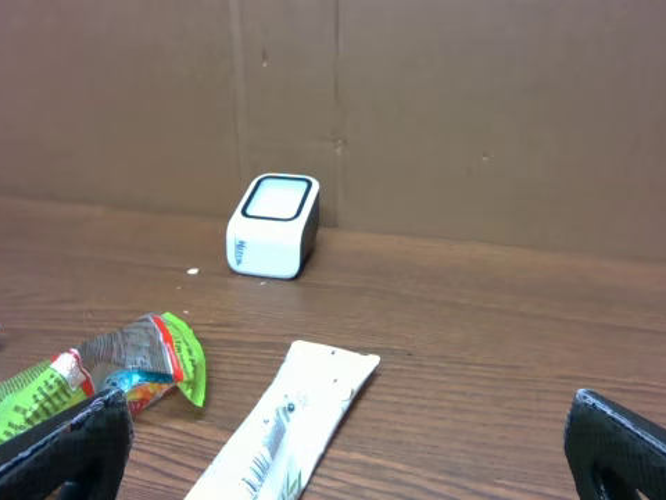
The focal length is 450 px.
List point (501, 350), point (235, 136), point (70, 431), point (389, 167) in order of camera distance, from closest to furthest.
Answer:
point (70, 431) → point (501, 350) → point (389, 167) → point (235, 136)

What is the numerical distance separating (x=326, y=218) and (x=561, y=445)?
43.3cm

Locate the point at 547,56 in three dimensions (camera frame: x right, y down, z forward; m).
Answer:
(0.249, -0.225, 0.512)

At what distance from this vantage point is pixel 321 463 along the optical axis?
0.30 meters

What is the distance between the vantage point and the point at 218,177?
68.3 cm

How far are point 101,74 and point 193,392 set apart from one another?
550 mm

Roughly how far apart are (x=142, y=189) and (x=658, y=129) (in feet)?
2.36

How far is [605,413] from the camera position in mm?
80

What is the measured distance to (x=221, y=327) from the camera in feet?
1.44

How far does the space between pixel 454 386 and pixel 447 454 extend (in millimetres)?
68

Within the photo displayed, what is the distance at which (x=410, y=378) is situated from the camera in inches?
14.67

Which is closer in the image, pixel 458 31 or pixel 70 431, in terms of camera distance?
pixel 70 431

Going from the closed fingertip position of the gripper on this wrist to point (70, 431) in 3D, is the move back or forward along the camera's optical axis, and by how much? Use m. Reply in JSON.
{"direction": "back", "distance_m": 0.019}

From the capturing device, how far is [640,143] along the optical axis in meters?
0.52

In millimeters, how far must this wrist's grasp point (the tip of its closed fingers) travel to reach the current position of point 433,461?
240

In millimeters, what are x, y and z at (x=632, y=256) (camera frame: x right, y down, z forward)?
(391, 8, 573)

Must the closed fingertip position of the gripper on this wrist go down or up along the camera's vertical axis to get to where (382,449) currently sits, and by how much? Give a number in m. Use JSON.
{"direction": "down", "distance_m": 0.103}

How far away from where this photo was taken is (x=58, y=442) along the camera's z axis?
0.07 m

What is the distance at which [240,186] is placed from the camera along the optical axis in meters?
0.68

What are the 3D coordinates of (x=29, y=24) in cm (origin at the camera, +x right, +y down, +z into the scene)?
(-44.4, -33.0, 66.4)

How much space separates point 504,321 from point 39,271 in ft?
1.75

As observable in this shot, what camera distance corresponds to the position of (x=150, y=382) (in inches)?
12.98

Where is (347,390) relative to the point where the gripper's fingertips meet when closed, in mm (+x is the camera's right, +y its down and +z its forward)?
(8, 69, 236)

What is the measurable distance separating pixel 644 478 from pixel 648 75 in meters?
0.57

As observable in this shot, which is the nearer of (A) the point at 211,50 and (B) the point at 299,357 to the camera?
(B) the point at 299,357

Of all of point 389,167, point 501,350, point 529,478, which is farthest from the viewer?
point 389,167

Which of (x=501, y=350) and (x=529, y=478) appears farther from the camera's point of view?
(x=501, y=350)
